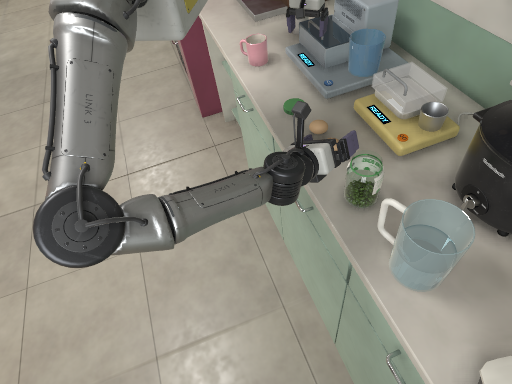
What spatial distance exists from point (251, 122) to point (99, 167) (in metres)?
1.071

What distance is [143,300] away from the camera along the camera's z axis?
168.9 centimetres

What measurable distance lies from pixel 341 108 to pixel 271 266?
0.914 meters

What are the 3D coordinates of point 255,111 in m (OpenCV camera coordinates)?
(-0.002, -0.306, 1.318)

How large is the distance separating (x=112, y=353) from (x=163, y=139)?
1.417 m

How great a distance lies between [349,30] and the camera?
3.994ft

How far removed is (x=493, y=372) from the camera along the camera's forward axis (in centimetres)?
54.8

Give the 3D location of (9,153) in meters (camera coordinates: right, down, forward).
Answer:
(-1.815, -0.283, 2.549)

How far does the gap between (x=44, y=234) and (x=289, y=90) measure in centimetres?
96.0

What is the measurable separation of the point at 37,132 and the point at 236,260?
2.001m

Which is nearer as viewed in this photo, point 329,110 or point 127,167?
point 329,110

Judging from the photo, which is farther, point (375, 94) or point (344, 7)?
point (344, 7)

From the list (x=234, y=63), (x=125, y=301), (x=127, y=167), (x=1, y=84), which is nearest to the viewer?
(x=234, y=63)

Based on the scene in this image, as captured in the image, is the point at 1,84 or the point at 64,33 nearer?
the point at 64,33

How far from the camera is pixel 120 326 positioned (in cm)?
161.9

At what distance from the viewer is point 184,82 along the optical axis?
2887 mm

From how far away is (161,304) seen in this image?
1.665m

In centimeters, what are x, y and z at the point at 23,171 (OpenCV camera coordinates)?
(-161.3, -14.2, 240.2)

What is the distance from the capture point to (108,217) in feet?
1.406

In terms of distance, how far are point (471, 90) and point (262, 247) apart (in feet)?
3.742

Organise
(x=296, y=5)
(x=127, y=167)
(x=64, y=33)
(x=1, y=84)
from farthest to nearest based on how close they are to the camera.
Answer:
(x=1, y=84) → (x=127, y=167) → (x=296, y=5) → (x=64, y=33)

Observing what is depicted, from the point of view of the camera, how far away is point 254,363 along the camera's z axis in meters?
1.451

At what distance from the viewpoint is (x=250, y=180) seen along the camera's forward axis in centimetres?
55.9
